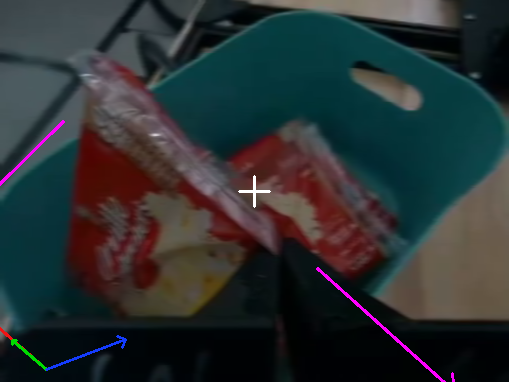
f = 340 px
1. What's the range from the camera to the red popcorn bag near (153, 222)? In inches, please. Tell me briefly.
4.6 inches from the camera.
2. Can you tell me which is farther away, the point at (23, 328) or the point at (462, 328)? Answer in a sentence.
I think the point at (23, 328).
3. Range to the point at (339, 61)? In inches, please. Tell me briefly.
Looks like 10.7 inches.
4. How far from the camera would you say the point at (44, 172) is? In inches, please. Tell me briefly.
7.4 inches from the camera.
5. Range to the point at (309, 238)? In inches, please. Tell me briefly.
About 8.2 inches.
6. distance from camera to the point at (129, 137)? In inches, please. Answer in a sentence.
The camera is 4.2 inches from the point at (129, 137).
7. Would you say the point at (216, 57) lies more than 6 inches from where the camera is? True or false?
true
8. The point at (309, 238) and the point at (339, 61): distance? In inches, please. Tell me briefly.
Roughly 5.9 inches.
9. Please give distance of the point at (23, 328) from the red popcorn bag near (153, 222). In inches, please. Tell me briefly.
Best guess: 3.4 inches.
